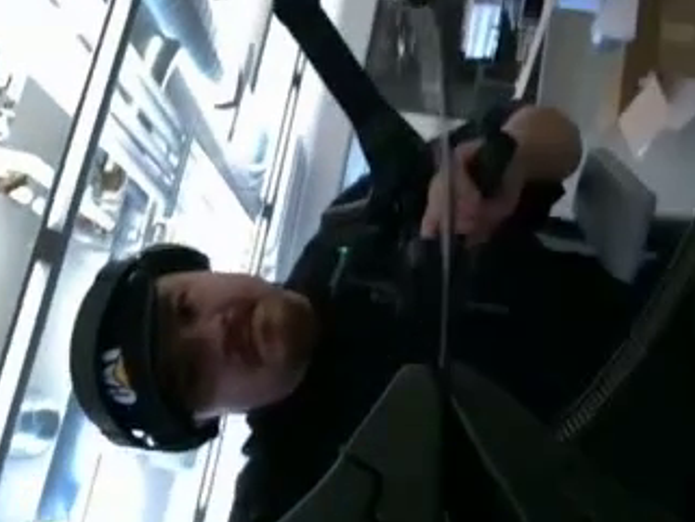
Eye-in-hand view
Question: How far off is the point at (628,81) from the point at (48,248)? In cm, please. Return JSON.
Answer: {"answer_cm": 242}

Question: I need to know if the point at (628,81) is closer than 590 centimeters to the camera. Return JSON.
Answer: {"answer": true}

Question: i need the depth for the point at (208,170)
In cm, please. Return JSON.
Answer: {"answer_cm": 405}

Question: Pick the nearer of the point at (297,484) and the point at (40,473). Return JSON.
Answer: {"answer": "point at (297,484)"}

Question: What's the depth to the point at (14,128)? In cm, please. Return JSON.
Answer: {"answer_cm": 298}

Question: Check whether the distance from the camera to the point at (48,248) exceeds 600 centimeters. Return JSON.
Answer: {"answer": false}

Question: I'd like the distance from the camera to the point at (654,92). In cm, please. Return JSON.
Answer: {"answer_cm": 266}

